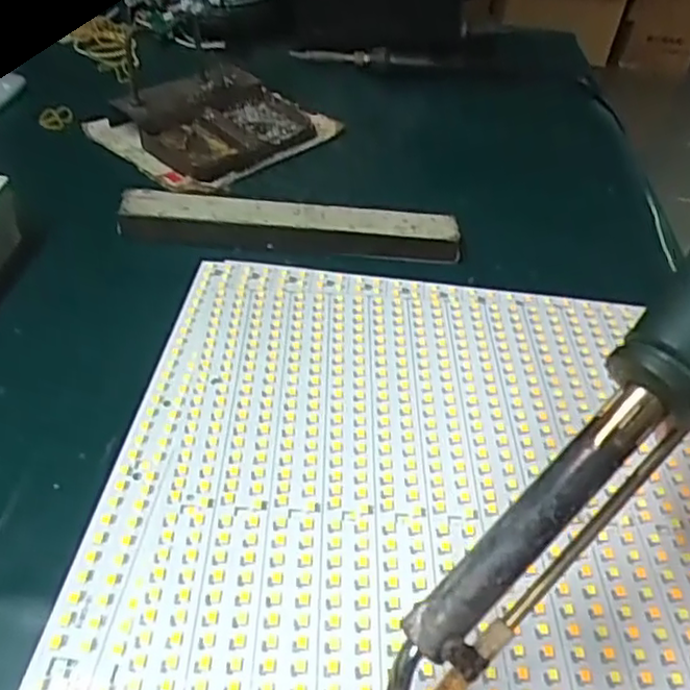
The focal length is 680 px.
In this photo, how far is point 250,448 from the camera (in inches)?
9.89

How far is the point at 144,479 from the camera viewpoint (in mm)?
239

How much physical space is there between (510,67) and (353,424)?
44.1 centimetres

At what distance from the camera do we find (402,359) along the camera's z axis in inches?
11.47

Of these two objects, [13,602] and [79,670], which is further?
[13,602]

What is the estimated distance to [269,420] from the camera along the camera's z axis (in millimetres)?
261

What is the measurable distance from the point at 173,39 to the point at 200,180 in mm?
234

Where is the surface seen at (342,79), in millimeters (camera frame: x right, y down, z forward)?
(-2, -230, 592)

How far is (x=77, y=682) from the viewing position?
189mm

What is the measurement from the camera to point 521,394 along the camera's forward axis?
28.0cm

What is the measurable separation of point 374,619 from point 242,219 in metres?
0.258

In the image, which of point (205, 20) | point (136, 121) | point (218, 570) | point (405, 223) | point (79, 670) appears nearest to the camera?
point (79, 670)

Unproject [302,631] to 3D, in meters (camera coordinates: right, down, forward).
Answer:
(-0.012, 0.085, 0.202)

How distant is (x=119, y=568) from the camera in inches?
8.44

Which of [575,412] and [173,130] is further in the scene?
[173,130]

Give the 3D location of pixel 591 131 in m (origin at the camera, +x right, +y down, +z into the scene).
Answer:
(0.201, -0.174, 0.558)

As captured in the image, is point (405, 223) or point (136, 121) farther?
point (136, 121)

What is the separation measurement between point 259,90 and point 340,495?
0.383 m

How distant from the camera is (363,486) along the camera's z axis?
0.241 metres

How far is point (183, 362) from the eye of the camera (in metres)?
0.283

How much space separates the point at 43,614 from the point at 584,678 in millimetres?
179

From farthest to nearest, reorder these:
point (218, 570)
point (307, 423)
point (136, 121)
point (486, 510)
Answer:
point (136, 121), point (307, 423), point (486, 510), point (218, 570)

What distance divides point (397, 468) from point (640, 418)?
0.102 metres
